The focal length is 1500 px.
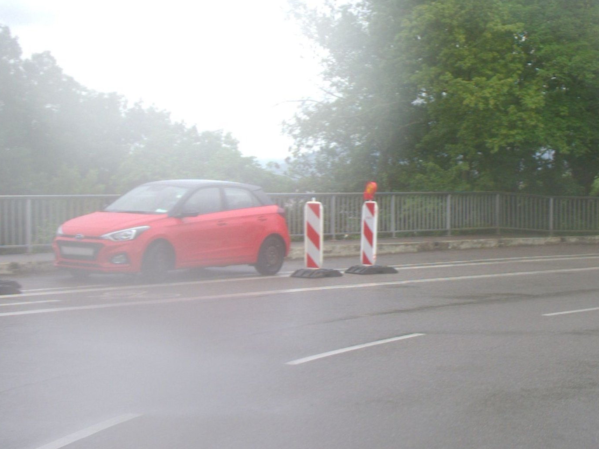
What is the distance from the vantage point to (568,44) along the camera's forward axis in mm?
35032

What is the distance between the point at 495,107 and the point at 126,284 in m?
14.7

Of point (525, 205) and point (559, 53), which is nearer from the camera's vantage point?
point (559, 53)

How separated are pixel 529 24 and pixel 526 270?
34.7 feet

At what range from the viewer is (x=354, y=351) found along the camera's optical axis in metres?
13.6

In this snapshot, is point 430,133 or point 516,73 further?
point 430,133

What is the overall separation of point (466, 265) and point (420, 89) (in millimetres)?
13808

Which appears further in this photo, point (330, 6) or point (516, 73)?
point (330, 6)

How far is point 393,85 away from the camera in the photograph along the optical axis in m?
40.2

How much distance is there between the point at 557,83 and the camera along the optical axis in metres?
35.0

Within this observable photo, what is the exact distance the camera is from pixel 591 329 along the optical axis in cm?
1653

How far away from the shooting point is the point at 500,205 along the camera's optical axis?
35780 mm

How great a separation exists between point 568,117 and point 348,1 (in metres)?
15.8

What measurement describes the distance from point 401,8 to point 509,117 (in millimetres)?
5595

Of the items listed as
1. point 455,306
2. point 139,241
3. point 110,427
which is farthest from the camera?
point 139,241

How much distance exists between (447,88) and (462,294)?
15.1 metres

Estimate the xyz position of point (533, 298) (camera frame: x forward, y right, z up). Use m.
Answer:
(20.34, 3.18, -1.01)

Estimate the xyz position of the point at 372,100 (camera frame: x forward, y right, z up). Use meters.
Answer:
(40.75, 1.97, 3.36)

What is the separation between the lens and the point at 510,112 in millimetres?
35306

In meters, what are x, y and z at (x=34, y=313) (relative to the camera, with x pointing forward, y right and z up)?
(16.84, -2.98, -1.00)

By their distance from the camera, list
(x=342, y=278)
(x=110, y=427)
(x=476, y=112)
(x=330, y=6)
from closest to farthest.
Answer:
1. (x=110, y=427)
2. (x=342, y=278)
3. (x=476, y=112)
4. (x=330, y=6)

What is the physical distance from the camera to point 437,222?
36059 millimetres

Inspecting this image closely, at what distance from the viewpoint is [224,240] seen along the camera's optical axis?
2234 centimetres
